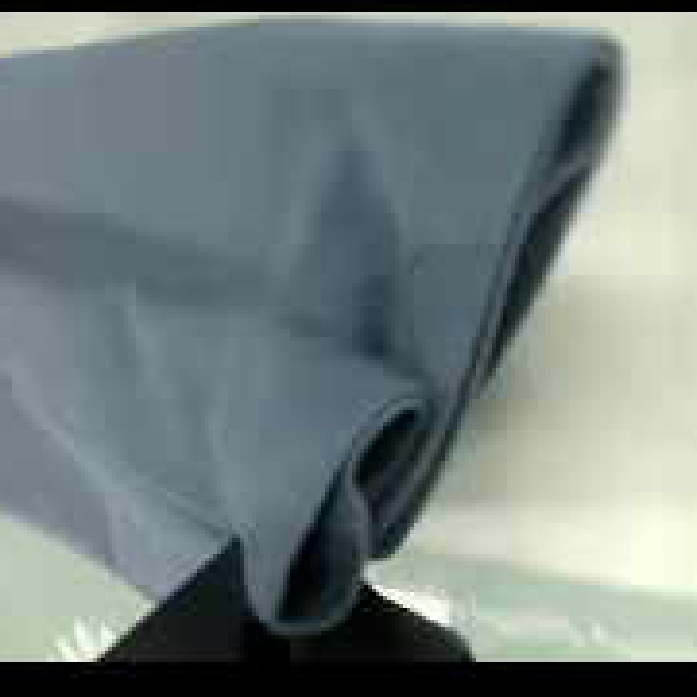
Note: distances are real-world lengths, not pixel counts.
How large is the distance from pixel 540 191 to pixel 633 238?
0.022 metres

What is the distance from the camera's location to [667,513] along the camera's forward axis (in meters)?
0.216

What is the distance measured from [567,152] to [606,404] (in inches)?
2.33

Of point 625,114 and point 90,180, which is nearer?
point 625,114

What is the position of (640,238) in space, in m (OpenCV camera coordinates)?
(0.061, -0.023, 0.195)

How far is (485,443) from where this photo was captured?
0.239 m

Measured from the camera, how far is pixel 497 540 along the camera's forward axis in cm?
24.7

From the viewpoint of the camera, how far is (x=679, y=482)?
8.33 inches

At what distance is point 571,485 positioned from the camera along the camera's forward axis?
22.8 cm

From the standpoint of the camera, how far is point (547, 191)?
0.203m

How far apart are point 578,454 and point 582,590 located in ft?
0.131

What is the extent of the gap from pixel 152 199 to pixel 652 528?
158 mm

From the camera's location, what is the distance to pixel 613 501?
0.732 ft

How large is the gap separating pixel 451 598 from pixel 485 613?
0.011 meters

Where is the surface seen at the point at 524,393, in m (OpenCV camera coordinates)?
(0.044, 0.011, 0.226)

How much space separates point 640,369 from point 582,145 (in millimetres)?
52

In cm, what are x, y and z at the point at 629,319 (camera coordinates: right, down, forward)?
(6.2, -0.6, 20.4)

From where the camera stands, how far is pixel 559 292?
0.211 meters

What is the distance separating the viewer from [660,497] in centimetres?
21.6
